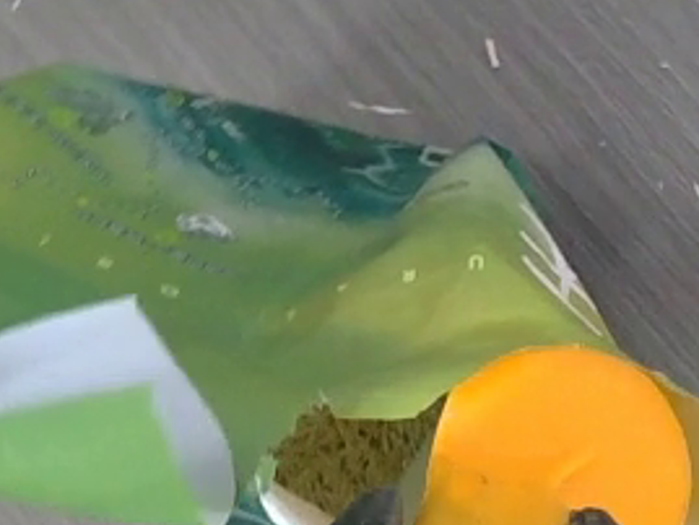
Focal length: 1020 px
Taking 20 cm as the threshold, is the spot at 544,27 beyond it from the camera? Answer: yes
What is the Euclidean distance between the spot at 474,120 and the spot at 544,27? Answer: Just about 4 cm.
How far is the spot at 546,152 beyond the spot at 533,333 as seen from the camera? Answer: I'd say 20 cm.
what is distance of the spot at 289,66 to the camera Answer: Depth: 42 cm.
